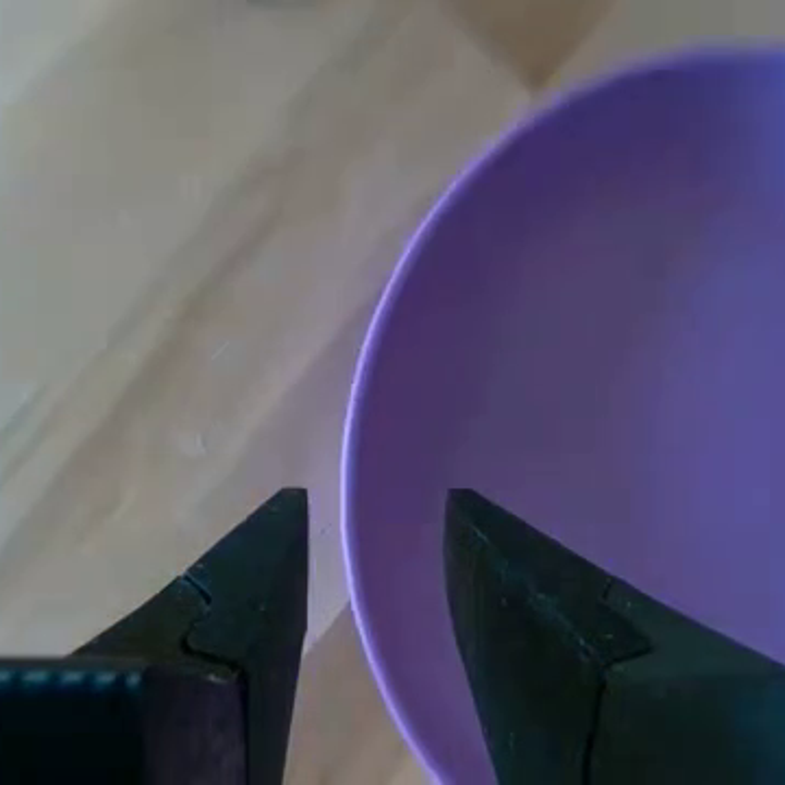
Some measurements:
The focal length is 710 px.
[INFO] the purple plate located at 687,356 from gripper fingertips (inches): 4.4
